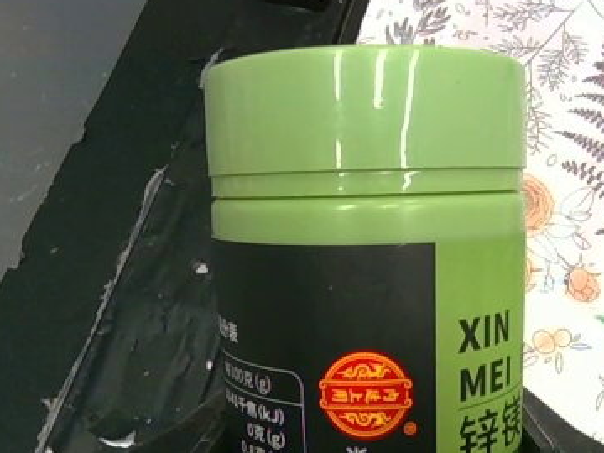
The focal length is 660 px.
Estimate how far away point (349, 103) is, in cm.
8.0
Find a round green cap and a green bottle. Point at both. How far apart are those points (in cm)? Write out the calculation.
Round green cap: at (312, 109), depth ≈ 8.1 cm
Green bottle: at (369, 163), depth ≈ 8.2 cm
Offset in the image plane ≈ 1.0 cm
Depth offset = 8.2 - 8.1 = 0.1 cm
Straight-line distance = √(offset in the image plane² + depth offset²) = √(1.0² + 0.1²) = 1.0 cm
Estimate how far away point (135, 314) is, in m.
0.33
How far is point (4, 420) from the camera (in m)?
0.30
